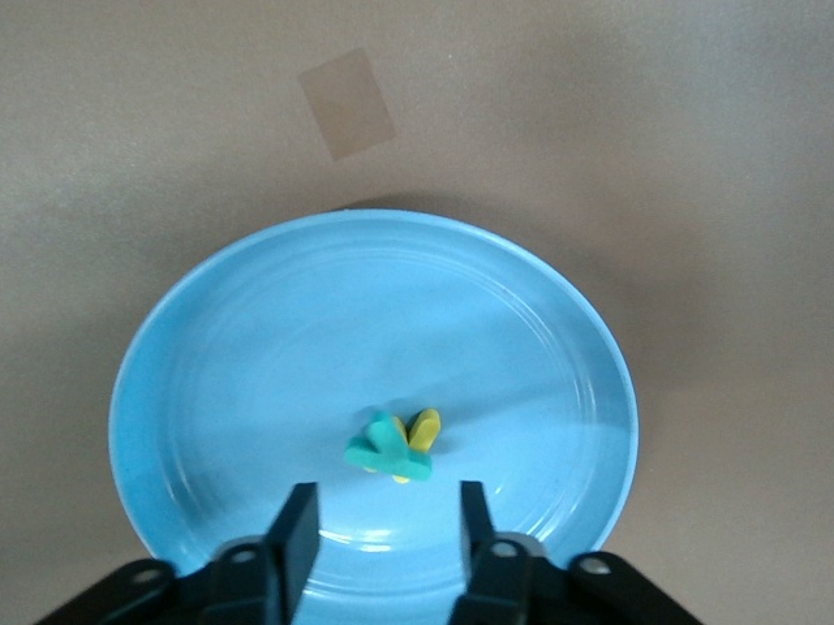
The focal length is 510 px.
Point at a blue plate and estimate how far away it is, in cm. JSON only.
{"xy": [329, 319], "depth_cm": 18.9}
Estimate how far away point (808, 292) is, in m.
0.20
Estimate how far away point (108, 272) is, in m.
0.18
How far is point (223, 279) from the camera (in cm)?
17.1
